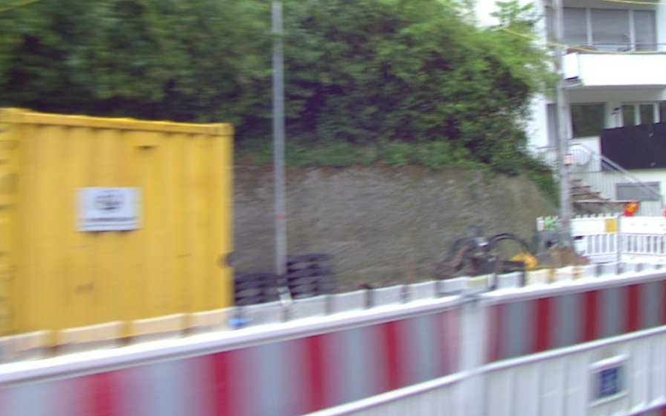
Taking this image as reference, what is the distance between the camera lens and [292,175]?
11878 mm

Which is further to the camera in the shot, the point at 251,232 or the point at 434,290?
the point at 434,290

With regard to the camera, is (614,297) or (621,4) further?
(621,4)

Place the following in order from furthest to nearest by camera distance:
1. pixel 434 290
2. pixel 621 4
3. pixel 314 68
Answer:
1. pixel 621 4
2. pixel 434 290
3. pixel 314 68

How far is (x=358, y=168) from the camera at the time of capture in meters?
12.7

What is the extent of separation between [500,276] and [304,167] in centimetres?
346

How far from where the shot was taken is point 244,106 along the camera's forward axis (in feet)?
36.5

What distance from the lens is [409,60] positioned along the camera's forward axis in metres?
13.4

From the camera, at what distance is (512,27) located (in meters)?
15.7

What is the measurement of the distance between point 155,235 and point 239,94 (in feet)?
13.7

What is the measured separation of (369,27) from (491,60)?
272 cm

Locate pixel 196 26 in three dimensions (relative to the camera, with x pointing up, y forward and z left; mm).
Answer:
(2499, 10398, 1958)

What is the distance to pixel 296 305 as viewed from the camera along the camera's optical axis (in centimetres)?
1081

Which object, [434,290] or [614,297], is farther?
[434,290]

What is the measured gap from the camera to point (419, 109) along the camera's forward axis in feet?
46.4

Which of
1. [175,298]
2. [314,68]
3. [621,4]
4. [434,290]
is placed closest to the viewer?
[175,298]

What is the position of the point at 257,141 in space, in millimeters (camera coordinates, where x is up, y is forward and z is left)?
(1035, 11789, 1220)

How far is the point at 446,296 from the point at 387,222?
5.09ft

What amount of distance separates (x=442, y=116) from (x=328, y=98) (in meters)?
2.61

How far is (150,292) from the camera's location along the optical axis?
7375 mm

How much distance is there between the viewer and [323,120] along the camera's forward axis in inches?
507

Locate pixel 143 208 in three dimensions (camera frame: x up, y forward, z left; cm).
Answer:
(0, 733, 191)

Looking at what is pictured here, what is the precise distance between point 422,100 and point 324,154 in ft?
10.6
